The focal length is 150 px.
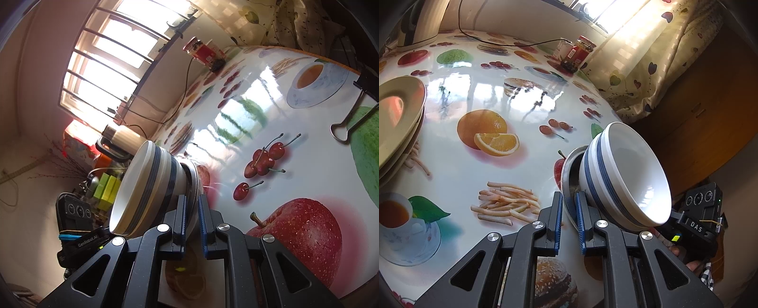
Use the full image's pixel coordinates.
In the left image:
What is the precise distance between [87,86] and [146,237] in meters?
0.988

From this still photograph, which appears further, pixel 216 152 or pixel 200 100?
pixel 200 100

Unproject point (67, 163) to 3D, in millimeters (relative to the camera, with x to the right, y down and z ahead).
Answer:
(-1018, 24, 902)

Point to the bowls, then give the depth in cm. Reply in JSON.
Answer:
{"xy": [147, 187], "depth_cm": 11.3}

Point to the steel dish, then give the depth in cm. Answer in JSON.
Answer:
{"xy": [193, 183], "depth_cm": 14.2}

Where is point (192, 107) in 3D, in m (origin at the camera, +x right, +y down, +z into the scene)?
(0.011, -0.160, 0.408)

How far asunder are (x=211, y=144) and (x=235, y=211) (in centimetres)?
11.9

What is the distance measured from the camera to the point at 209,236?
7.2 cm

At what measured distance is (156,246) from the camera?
61mm

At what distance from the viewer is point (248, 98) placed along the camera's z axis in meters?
0.194

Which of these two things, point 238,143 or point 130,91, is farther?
point 130,91

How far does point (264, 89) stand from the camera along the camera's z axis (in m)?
0.170

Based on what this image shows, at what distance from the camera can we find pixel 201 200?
0.110 metres

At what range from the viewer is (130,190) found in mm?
184

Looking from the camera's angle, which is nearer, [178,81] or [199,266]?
[199,266]

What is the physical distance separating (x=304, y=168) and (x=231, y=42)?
67.7 centimetres

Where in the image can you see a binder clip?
(348, 123)

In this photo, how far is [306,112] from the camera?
101 millimetres

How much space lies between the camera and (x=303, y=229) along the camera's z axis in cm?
6.6

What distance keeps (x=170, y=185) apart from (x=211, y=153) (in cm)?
10.3
